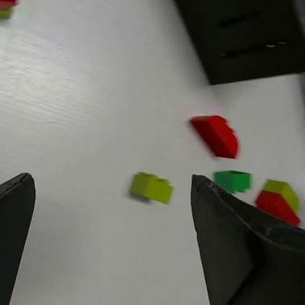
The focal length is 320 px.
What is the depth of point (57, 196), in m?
0.304
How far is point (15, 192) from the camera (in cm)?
12.3
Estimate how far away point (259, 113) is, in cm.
42.8
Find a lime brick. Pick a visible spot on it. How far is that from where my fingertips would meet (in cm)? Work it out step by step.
Where the fingertips would meet: pixel (111, 181), depth ≈ 14.9 cm
Lime brick: pixel (151, 187), depth ≈ 31.6 cm
Ahead = object depth - fingertip depth = 31.6 - 14.9 = 16.7 cm
Right of the fingertips ≈ 3.3 cm
Down from the fingertips ≈ 2.5 cm
Total distance = sqrt(ahead^2 + right^2 + down^2) = sqrt(16.7^2 + 3.3^2 + 2.5^2) = 17.2 cm
